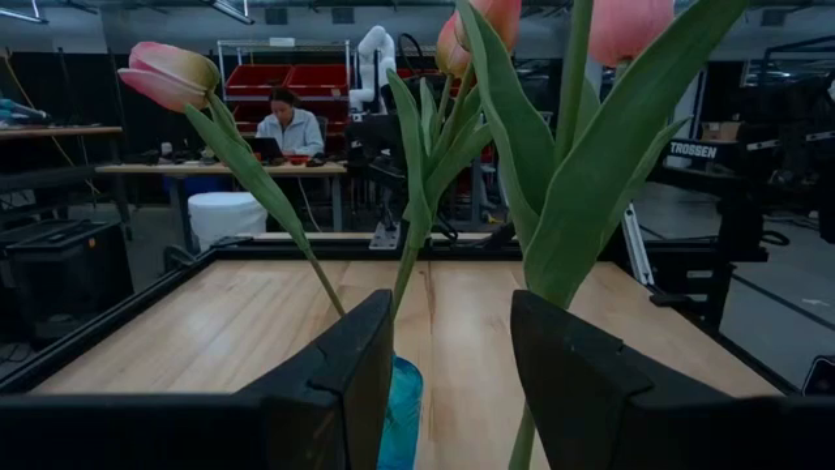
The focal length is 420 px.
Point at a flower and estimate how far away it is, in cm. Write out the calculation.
Position in the image: (172, 73)
Endpoints: (155, 101), (181, 49)
Apparent size = √((181 − 155)² + (101 − 49)²) = 58 px
Actual size ≈ 3.2 cm
Depth = focal length × actual size / apparent size = 420 × 3.2 / 58 = 23.2 cm
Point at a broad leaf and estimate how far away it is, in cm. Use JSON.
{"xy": [590, 183], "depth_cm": 10.5}
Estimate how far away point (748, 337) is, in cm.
216.0
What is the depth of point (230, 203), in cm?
247.6
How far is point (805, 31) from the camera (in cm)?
443.9
